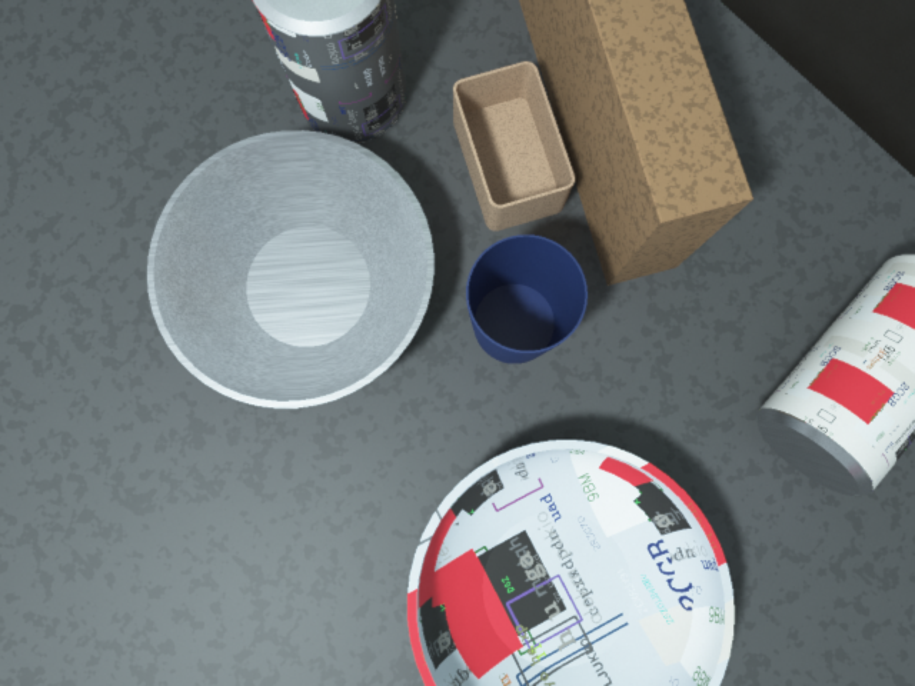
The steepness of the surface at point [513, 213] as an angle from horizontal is 90°.
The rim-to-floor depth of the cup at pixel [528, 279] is 7.5 cm.
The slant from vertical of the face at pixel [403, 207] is 31°.
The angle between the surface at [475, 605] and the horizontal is 29°.
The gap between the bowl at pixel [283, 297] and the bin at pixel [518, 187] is 3.8 cm.
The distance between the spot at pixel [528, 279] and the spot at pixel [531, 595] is 17.6 cm.
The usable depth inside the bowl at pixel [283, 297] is 4.6 cm.
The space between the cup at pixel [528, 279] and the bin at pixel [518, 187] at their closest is 3.0 cm.
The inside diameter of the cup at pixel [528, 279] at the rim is 5.7 cm.
